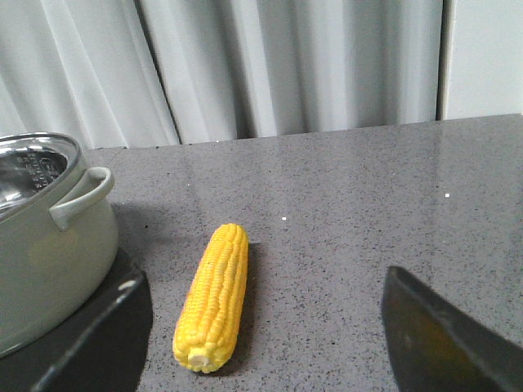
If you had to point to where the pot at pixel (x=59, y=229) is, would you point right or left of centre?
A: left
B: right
A

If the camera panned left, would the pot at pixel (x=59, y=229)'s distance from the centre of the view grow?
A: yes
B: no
B

